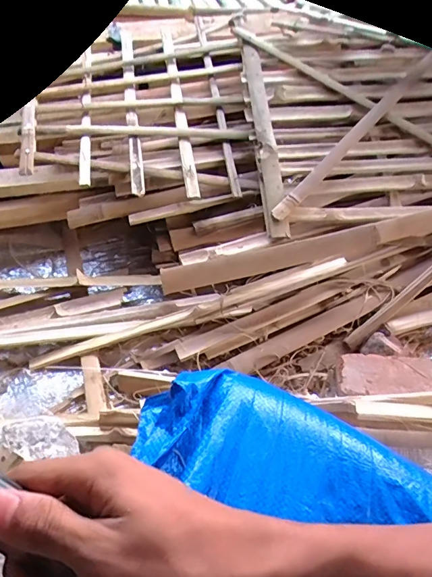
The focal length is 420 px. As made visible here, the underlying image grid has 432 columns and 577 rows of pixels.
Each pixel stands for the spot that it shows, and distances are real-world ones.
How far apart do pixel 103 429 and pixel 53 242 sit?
0.42 m

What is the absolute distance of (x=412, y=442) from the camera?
50.5cm

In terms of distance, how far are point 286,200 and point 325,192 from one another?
0.08 meters

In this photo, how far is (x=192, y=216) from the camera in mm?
755

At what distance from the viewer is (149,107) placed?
2.682 ft

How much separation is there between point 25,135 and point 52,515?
0.72m

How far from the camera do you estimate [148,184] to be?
76.9cm

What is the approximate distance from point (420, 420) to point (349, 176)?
0.42 meters

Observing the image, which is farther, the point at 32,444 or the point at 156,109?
the point at 156,109

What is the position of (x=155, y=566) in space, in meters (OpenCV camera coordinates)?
(-0.027, 0.122, 0.186)

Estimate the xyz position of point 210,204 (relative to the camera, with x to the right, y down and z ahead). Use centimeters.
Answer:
(-0.9, -14.4, 72.6)

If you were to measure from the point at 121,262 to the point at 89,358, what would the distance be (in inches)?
8.32

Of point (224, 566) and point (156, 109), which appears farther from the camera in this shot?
point (156, 109)

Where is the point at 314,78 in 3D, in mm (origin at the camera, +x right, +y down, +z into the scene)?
(196, -416, 841)

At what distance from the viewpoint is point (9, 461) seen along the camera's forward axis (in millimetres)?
432

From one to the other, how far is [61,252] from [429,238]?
2.180 feet

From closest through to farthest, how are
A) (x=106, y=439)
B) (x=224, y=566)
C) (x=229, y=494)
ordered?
(x=224, y=566) < (x=229, y=494) < (x=106, y=439)

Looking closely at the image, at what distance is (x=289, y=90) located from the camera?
79.0 centimetres

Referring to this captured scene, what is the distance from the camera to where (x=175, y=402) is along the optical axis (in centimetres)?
42.5

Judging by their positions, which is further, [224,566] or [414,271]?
[414,271]

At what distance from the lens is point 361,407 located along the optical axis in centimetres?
54.1

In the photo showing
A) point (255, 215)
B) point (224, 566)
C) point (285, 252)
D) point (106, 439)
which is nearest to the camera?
point (224, 566)

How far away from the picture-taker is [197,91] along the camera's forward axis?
34.06 inches
